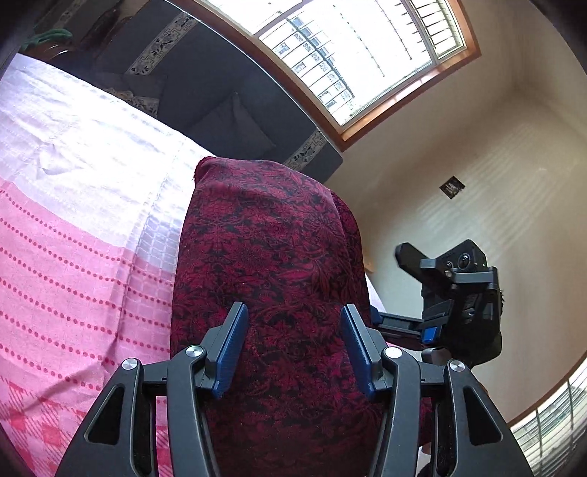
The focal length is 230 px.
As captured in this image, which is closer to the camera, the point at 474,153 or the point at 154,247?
the point at 154,247

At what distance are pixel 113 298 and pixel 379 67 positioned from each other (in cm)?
197.1

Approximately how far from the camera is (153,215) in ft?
0.682

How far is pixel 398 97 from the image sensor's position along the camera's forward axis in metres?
1.333

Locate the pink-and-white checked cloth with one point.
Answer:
(72, 220)

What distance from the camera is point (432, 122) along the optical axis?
1.461 meters

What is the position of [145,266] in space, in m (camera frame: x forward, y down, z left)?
(0.168, 0.023, 0.130)

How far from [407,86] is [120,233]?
1949 mm

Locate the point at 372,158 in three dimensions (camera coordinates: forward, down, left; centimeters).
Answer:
(163.0, -63.5, -61.9)

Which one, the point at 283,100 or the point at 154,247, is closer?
the point at 154,247

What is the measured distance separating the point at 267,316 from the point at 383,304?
168.4 cm

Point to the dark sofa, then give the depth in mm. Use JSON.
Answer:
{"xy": [205, 91], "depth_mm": 855}

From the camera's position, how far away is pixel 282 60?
1.099 meters

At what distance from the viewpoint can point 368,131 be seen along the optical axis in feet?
4.837

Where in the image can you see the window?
[352, 47]

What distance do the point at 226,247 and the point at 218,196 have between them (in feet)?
0.154

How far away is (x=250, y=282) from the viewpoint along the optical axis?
0.406 ft

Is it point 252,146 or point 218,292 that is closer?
point 218,292

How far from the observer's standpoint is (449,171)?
154.8cm

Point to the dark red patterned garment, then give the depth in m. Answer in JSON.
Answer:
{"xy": [271, 280], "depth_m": 0.129}

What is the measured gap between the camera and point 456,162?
151.8 cm
